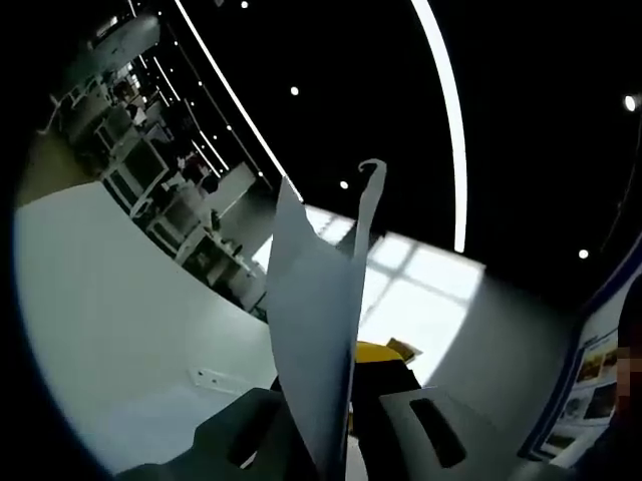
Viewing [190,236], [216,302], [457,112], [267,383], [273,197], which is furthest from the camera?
[273,197]

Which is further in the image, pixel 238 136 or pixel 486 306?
pixel 238 136

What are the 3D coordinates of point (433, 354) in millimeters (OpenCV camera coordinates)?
(1074, 1304, 2012)

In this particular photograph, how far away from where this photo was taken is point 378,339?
2.398 m

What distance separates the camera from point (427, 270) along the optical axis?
2.770 metres

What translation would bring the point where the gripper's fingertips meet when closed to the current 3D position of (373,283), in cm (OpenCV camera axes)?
(47.8, 55.3, 284.6)

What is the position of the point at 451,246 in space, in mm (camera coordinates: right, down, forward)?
(1663, 75, 2852)

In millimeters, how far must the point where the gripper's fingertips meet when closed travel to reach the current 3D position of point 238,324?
782

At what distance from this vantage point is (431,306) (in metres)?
2.414

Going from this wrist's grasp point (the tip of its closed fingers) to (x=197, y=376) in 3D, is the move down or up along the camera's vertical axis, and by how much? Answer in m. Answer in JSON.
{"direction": "down", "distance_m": 0.203}

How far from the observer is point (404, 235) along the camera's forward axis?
3.304 metres

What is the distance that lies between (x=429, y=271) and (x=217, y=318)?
107.17 inches

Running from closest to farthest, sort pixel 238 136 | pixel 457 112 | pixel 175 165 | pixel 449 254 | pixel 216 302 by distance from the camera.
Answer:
pixel 216 302
pixel 457 112
pixel 175 165
pixel 449 254
pixel 238 136

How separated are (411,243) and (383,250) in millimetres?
458

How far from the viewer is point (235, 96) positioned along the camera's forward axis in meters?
2.646

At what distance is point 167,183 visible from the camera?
4.844 feet

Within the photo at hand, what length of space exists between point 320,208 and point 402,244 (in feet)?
7.020

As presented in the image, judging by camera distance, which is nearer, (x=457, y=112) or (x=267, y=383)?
(x=267, y=383)

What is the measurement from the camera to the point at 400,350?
4.824 ft

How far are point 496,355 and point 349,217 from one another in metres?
3.389

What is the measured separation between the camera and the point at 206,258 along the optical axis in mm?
2909

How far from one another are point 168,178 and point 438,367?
338.6 cm

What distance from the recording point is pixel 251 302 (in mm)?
3402

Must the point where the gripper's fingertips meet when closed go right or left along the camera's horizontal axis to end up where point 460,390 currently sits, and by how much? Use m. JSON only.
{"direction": "right", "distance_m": 1.316}

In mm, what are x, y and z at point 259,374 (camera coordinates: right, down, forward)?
(-230, 378, 480)

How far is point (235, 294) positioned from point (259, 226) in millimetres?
2488

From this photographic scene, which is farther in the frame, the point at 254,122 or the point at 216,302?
the point at 254,122
